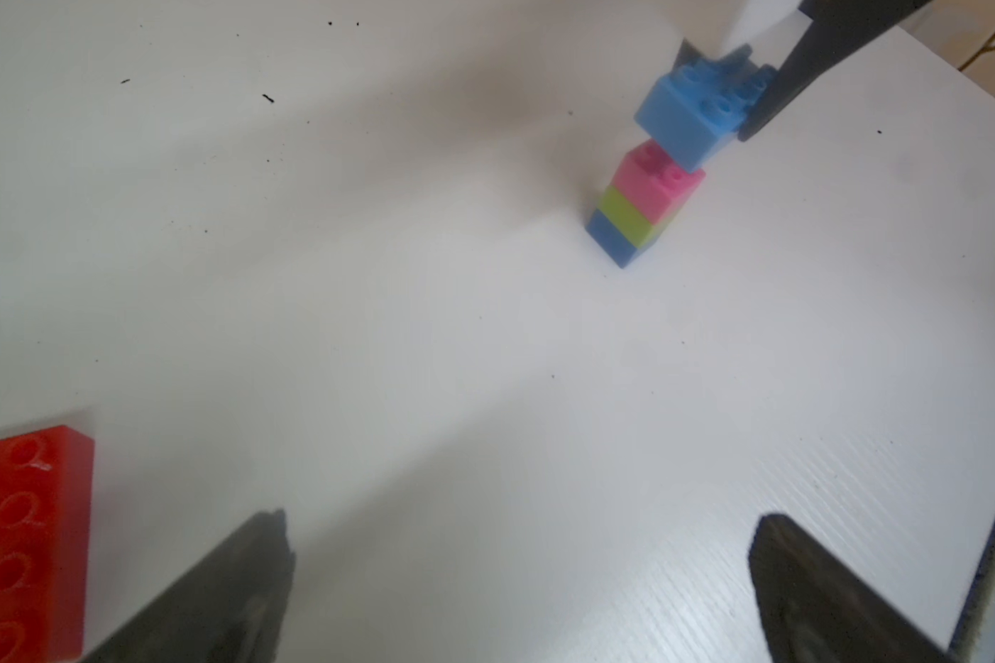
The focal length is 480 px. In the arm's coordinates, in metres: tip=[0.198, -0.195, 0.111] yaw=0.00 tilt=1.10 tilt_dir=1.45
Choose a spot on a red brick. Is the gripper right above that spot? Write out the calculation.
Red brick: at (1, 553)
Going straight down, the gripper lands at: (458, 579)
Offset right in the image ≈ -0.137 m
Offset up in the image ≈ 0.002 m
Image right, in the arm's axes = (cos(yaw), sin(yaw)) = (cos(0.00), sin(0.00)) = (1.000, 0.000)
Image up, in the arm's axes = (-sin(yaw), cos(yaw)) = (0.000, 1.000)
Move = offset right × image right + offset up × image up = -0.137 × (1.000, 0.000) + 0.002 × (0.000, 1.000) = (-0.137, 0.002) m
Target = tip + move = (0.198, -0.195) + (-0.137, 0.002) = (0.061, -0.193) m
Length of the move = √((-0.137)² + 0.002²) = 0.137 m
Lined up (within 0.02 m)? 0.137 ≥ 0.02, so no
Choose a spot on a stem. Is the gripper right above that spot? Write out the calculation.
Stem: at (643, 205)
Going straight down, the gripper lands at: (458, 579)
Offset right in the image ≈ 0.075 m
Offset up in the image ≈ 0.146 m
Image right, in the arm's axes = (cos(yaw), sin(yaw)) = (cos(0.00), sin(0.00)) = (1.000, 0.000)
Image up, in the arm's axes = (-sin(yaw), cos(yaw)) = (0.000, 1.000)
Move = offset right × image right + offset up × image up = 0.075 × (1.000, 0.000) + 0.146 × (0.000, 1.000) = (0.075, 0.146) m
Target = tip + move = (0.198, -0.195) + (0.075, 0.146) = (0.273, -0.049) m
Length of the move = √(0.075² + 0.146²) = 0.164 m
Lined up (within 0.02 m)? 0.164 ≥ 0.02, so no
